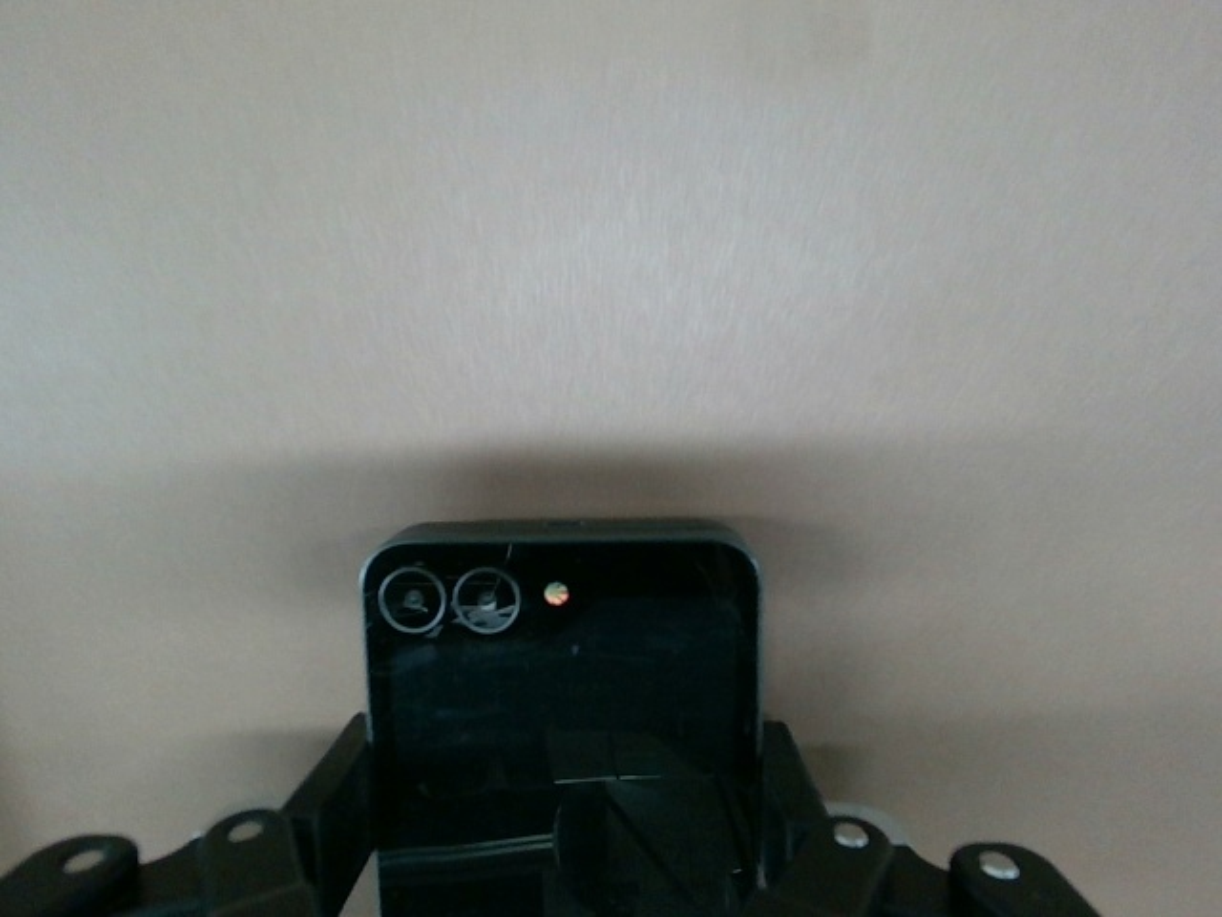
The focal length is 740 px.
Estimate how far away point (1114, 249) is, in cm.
14.2
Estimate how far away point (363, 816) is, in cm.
13.8
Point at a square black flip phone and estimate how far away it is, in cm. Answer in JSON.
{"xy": [566, 667], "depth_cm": 13.5}
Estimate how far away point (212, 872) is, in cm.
10.1
